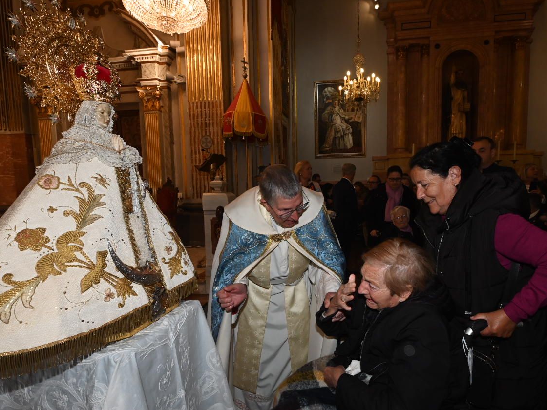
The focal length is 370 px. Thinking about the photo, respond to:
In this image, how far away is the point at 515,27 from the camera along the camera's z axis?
10.6m

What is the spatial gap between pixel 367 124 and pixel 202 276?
848 cm

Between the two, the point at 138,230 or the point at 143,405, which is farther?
the point at 138,230

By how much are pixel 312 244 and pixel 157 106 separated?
733cm

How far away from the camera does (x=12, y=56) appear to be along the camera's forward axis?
2177 mm

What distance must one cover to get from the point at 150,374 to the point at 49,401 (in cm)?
35

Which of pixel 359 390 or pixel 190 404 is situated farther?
pixel 190 404

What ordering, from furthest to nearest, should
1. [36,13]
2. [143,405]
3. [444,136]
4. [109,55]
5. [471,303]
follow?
1. [444,136]
2. [109,55]
3. [36,13]
4. [471,303]
5. [143,405]

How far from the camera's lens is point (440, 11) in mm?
11152

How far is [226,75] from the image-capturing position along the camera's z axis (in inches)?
323

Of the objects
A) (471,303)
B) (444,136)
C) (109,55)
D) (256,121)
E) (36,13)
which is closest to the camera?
(471,303)

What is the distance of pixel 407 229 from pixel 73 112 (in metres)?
4.31

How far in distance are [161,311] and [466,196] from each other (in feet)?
4.66

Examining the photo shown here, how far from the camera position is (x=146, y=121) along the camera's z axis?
352 inches

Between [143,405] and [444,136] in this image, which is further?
[444,136]

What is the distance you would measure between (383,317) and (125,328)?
102 centimetres

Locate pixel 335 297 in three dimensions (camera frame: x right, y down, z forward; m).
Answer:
(0.32, 0.47, 1.85)

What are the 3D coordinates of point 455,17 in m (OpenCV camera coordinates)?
(5.51, -5.63, 11.08)

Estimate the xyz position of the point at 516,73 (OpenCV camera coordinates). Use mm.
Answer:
(7268, -3899, 10685)

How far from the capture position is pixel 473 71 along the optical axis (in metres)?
11.3

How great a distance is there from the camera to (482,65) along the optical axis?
10.9m

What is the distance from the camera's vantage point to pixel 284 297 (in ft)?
8.84

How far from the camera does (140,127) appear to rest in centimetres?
1008
